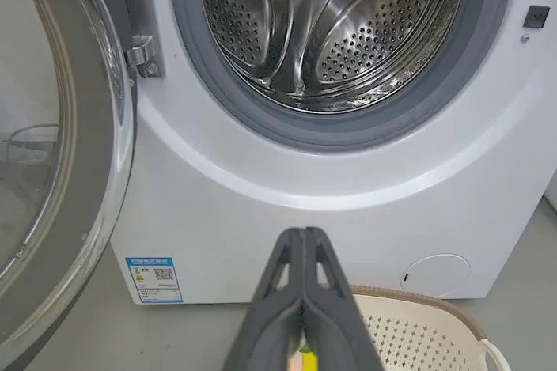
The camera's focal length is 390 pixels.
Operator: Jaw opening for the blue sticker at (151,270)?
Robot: 7.1 cm
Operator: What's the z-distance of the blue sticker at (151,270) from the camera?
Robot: 59.3 cm
